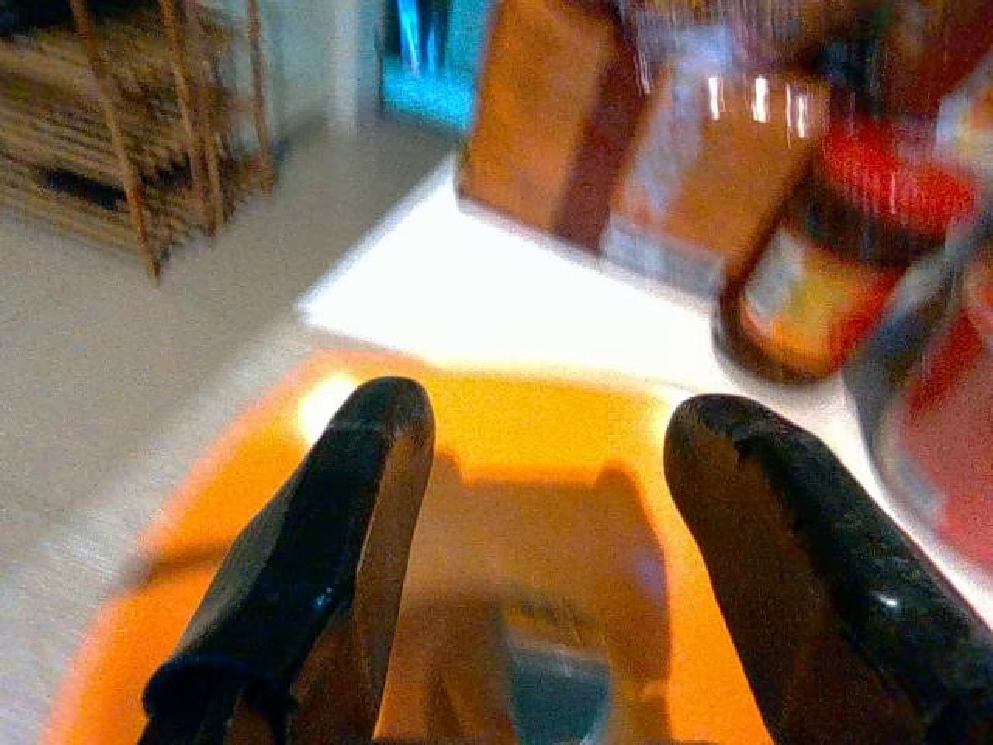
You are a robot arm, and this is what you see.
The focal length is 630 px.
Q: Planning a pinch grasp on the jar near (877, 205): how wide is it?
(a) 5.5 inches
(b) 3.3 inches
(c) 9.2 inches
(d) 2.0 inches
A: (d)
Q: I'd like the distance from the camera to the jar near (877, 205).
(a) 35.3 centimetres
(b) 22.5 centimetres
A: (b)
